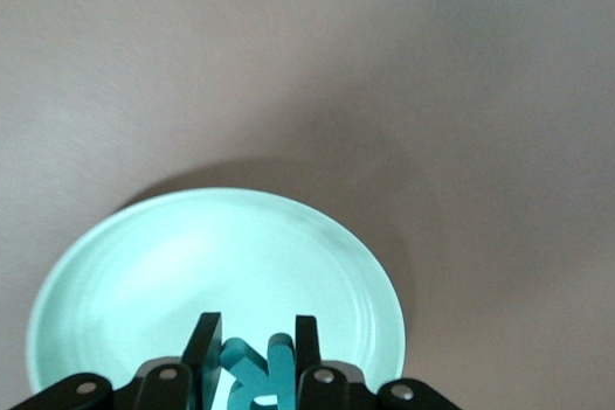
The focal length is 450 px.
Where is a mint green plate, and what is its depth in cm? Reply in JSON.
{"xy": [256, 258], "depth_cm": 24.8}
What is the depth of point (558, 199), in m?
0.264
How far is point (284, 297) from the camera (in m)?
0.256
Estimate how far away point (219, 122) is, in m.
0.233
